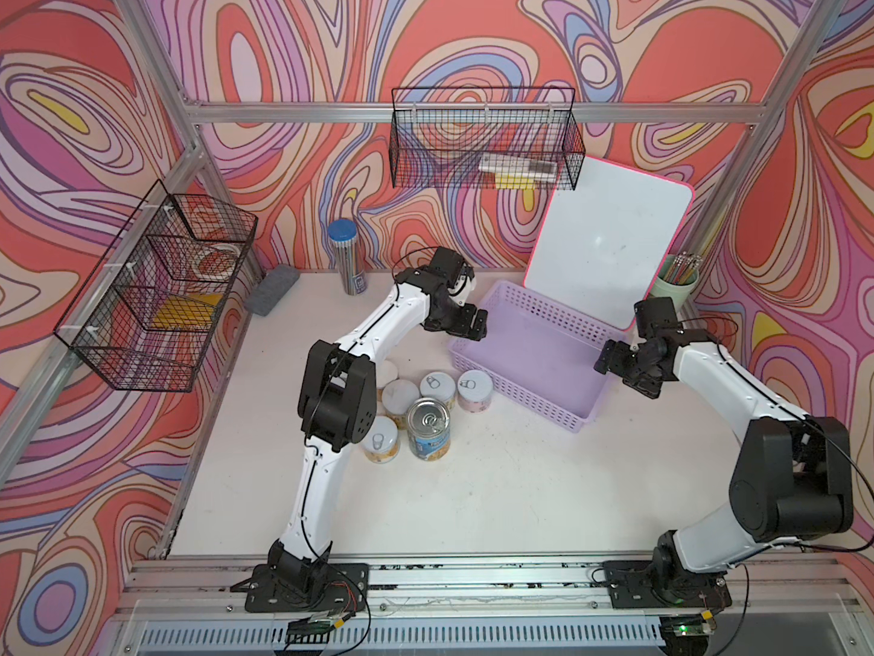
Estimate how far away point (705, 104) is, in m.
0.91
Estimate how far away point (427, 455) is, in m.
0.87
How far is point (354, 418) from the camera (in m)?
0.58
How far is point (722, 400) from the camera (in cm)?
55.3
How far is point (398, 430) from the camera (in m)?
0.87
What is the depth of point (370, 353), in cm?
59.4
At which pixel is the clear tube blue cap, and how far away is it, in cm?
(343, 236), 103.0 cm
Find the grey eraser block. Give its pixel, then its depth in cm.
(269, 293), 115.0 cm
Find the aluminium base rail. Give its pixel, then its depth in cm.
(410, 609), 73.4 cm
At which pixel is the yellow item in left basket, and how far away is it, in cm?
(185, 310), 72.6 cm
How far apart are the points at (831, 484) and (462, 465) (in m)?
0.59
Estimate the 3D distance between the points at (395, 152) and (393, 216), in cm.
21.4
